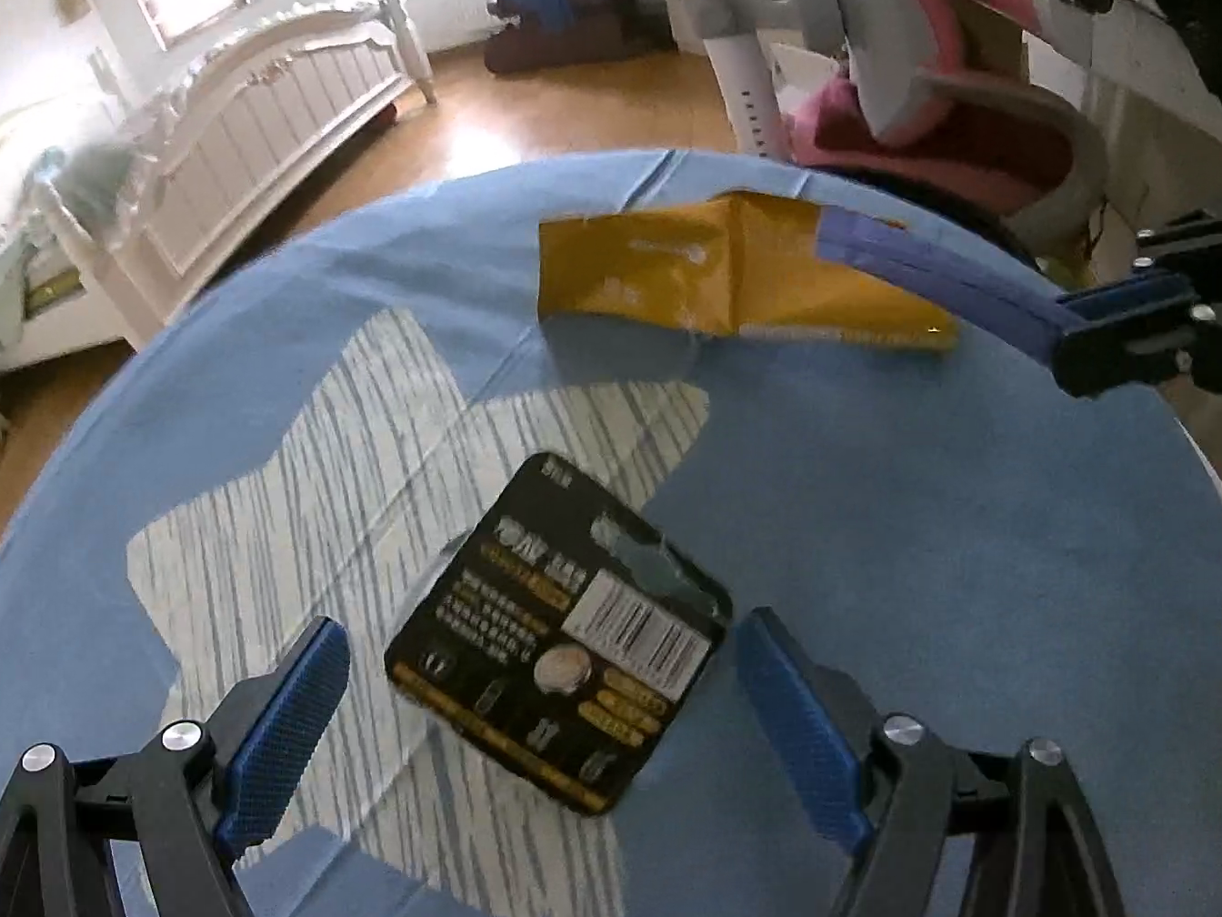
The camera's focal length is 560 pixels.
### The white striped star sits toward which compass direction, east or west, if this photo was taken with the camera level and looking north?
1) west
2) east
1)

### Which thirds line could the white striped star reach without crossing the centre of the frame: right or left?
1) left
2) right
1)

